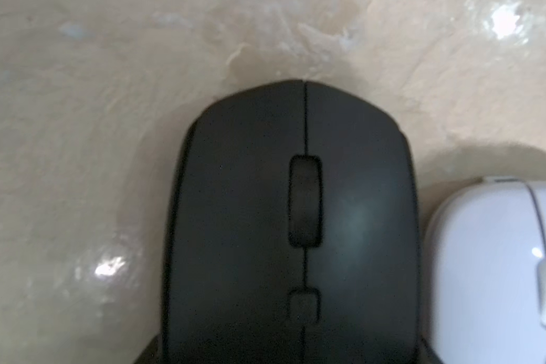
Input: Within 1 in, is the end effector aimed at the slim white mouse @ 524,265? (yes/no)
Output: No
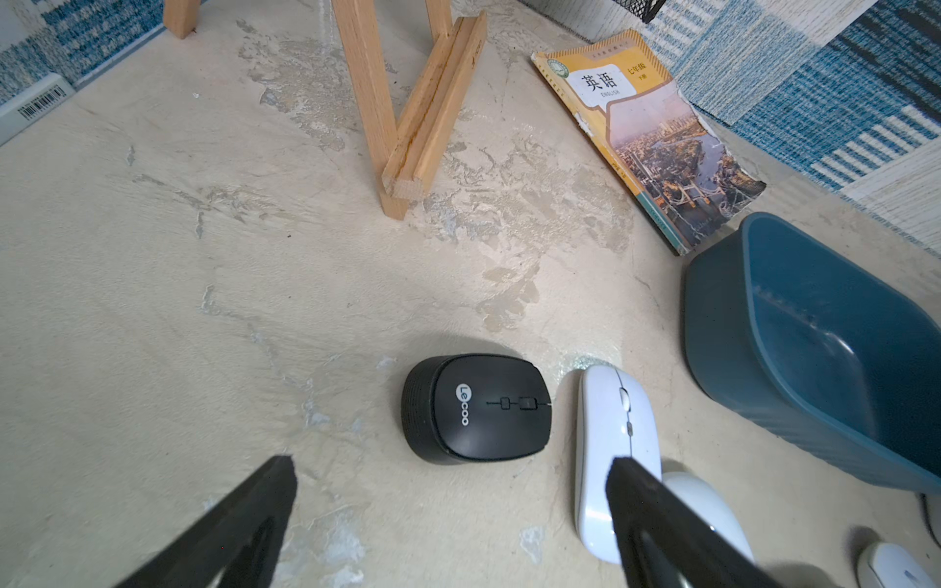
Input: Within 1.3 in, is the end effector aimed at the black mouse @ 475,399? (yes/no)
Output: No
